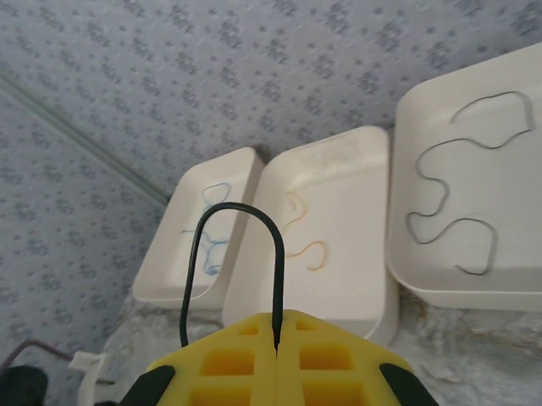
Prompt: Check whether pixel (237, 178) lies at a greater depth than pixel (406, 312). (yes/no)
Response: yes

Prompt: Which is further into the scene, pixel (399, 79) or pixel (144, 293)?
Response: pixel (144, 293)

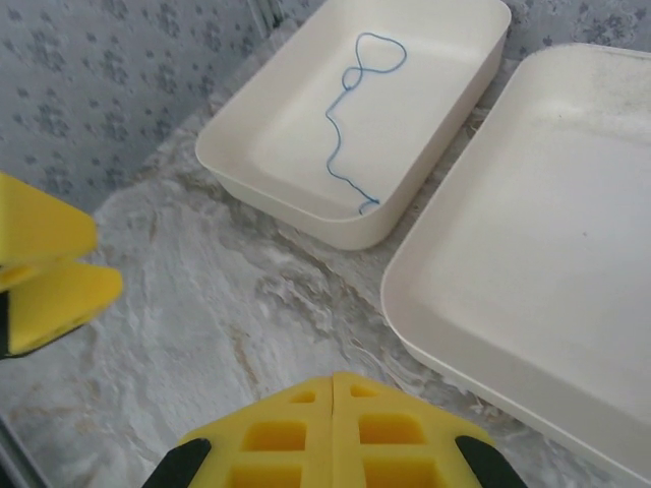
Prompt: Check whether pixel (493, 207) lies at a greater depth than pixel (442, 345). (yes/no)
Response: yes

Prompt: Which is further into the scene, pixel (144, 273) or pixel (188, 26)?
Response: pixel (188, 26)

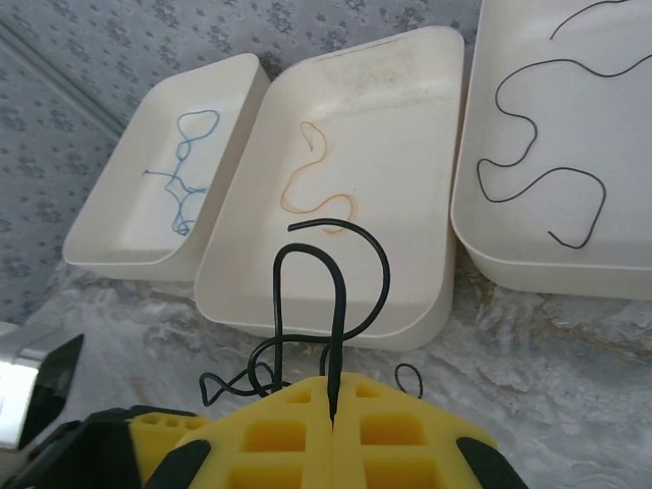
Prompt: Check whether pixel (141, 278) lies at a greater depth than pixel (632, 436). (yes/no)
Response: yes

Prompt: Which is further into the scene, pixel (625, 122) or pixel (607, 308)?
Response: pixel (625, 122)

